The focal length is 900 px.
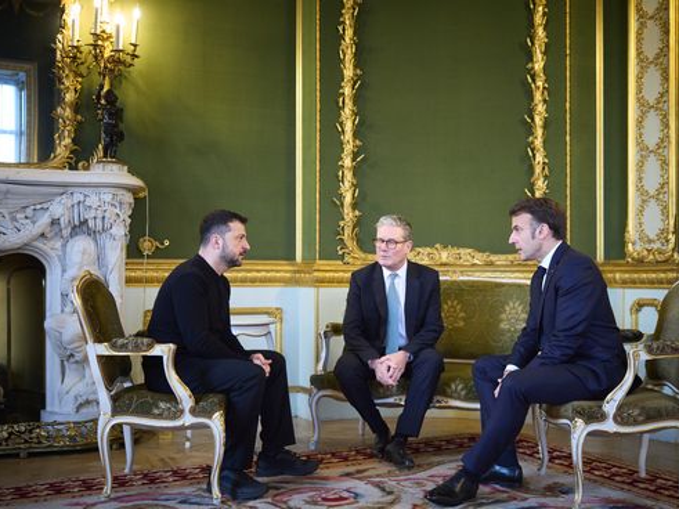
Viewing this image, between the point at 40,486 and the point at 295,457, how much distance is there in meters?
1.12

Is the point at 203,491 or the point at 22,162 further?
the point at 22,162

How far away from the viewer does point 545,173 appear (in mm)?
6026

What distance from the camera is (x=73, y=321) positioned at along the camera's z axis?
486 cm

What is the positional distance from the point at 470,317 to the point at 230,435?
188 centimetres

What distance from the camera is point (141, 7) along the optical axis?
565 cm

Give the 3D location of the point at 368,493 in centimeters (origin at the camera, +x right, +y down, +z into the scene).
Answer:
(12, 101, 383)

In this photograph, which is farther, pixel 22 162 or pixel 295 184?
pixel 295 184

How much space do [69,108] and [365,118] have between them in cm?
188

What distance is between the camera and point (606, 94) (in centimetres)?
598

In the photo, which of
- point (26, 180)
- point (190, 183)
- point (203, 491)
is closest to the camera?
point (203, 491)

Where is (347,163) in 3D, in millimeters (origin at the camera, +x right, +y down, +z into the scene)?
(55, -597, 5945)

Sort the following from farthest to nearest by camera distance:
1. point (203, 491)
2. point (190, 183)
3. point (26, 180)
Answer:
point (190, 183) > point (26, 180) > point (203, 491)

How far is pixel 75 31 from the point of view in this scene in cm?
530

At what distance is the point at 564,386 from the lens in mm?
3573

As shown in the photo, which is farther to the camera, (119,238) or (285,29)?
(285,29)

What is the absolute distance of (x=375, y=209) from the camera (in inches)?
237

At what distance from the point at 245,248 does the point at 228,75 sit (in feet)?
7.32

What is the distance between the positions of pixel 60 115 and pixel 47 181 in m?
0.64

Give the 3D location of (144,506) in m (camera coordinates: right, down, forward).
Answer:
(-0.78, 1.01, 3.63)

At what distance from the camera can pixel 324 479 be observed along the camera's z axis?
4.10 m

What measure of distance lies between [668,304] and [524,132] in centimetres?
227

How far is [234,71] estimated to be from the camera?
5974mm
